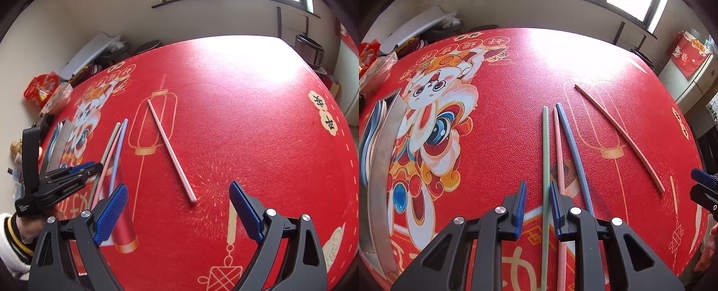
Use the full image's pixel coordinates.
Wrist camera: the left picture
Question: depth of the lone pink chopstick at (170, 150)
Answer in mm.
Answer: Approximately 202 mm.

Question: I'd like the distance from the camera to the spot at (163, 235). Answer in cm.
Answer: It's 15.4 cm away.

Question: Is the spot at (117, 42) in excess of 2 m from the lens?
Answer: No

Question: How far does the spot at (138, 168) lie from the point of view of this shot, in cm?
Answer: The spot at (138, 168) sits about 21.3 cm away.

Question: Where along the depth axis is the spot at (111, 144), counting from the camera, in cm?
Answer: The camera is 25.9 cm from the spot at (111, 144).

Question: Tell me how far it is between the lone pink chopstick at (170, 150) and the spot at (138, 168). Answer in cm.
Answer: roughly 6.0 cm

